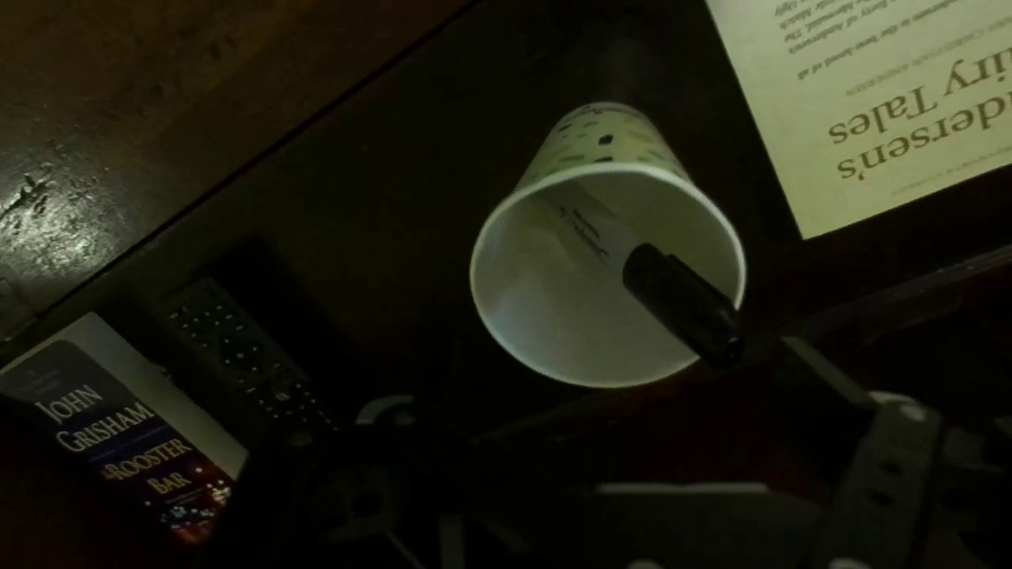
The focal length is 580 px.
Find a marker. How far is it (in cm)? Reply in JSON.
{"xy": [682, 305], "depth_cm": 18.7}
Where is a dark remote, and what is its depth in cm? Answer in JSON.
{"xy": [244, 356], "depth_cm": 34.9}
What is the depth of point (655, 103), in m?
0.264
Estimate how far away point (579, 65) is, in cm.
26.0
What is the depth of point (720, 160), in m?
0.274
